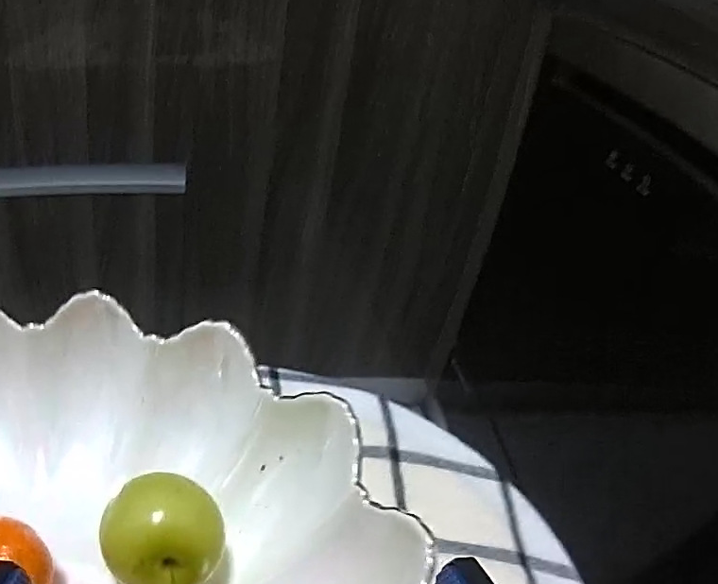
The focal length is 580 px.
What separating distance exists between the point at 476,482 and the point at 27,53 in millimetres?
619

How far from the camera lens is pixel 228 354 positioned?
24.2 cm

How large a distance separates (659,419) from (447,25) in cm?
47.9

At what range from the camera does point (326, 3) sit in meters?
0.601

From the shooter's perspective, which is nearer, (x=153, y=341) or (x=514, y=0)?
(x=153, y=341)

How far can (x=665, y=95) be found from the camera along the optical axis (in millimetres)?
458

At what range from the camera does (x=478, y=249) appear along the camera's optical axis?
0.817 m

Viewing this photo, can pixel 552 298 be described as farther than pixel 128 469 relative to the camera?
Yes

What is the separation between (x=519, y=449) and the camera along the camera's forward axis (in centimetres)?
70.0

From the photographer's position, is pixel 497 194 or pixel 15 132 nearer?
pixel 15 132

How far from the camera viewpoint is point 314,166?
716 mm

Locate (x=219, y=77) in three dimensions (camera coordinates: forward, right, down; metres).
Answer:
(0.623, -0.146, -0.250)

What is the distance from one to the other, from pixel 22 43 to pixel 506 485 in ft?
2.092

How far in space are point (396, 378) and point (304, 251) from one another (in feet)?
0.982

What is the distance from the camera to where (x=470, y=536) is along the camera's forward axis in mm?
269

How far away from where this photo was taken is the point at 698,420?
41.9cm

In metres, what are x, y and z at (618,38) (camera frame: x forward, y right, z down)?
(0.512, 0.272, -0.264)

